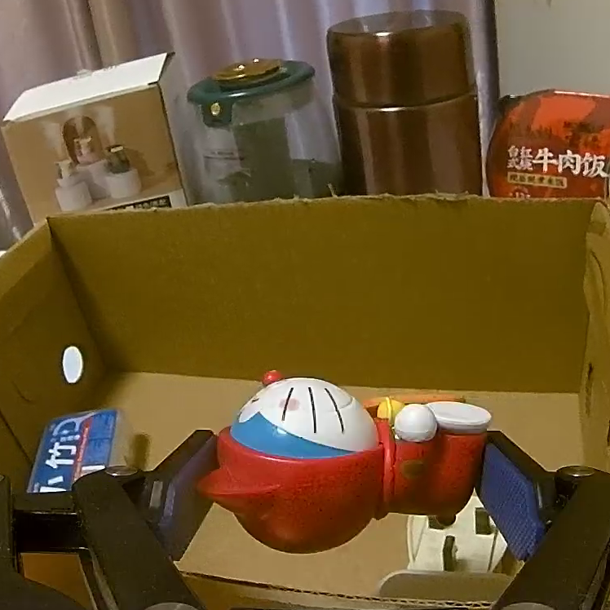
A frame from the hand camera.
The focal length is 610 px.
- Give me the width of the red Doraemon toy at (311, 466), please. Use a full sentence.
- The red Doraemon toy at (311, 466) is roughly 0.033 m across.
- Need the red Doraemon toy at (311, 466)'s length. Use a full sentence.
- The estimate for the length of the red Doraemon toy at (311, 466) is 0.055 m.
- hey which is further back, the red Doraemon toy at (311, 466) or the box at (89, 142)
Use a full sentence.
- Of the red Doraemon toy at (311, 466) and the box at (89, 142), the more remote from the camera is the box.
